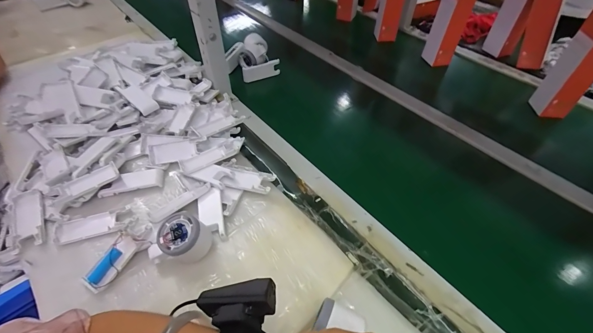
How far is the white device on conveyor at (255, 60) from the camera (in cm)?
80.6
